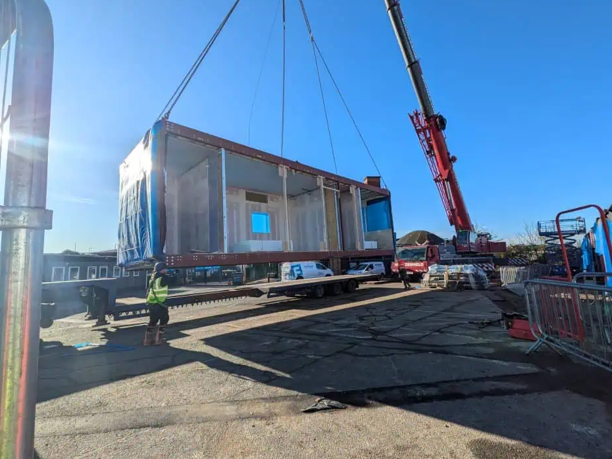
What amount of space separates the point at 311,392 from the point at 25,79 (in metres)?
3.74

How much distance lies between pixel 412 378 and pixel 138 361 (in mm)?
4357

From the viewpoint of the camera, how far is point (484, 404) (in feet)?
10.7

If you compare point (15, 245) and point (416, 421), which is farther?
point (416, 421)

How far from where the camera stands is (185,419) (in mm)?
3329

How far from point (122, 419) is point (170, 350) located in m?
2.79

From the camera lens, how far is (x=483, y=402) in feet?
10.9

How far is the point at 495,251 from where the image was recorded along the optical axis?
71.9 ft

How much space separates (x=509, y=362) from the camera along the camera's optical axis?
451 centimetres

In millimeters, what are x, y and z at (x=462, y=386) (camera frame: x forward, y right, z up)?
(3755, 1851, -1853)

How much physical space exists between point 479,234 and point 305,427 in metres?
23.1

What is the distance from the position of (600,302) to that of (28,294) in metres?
5.63

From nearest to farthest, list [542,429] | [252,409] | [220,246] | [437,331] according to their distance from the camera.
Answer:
1. [542,429]
2. [252,409]
3. [437,331]
4. [220,246]

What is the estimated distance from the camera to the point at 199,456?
8.80ft

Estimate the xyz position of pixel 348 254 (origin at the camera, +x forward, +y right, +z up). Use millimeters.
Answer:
(11674, 1562, -919)

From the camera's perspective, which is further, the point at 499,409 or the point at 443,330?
the point at 443,330

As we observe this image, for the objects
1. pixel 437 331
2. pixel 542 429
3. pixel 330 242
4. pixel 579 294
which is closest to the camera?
pixel 542 429

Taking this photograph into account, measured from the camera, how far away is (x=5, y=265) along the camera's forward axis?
109 cm

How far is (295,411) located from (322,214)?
9.19 m

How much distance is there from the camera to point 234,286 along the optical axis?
23004mm

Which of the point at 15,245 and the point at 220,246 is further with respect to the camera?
the point at 220,246

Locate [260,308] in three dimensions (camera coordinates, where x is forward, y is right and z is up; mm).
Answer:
(11519, -1574, -2784)

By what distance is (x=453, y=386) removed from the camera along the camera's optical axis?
375cm
